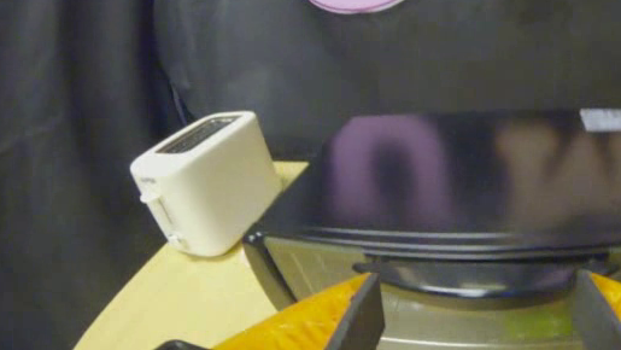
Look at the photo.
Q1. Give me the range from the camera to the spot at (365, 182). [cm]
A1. 26.9 cm

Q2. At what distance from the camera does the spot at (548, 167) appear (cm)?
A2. 22.6 cm

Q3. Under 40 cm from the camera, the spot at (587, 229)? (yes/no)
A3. Yes

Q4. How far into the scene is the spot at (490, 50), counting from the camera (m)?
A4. 0.555 m

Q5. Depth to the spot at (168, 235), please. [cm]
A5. 53.1 cm

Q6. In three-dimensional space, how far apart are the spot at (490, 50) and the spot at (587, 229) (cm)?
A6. 49.6 cm

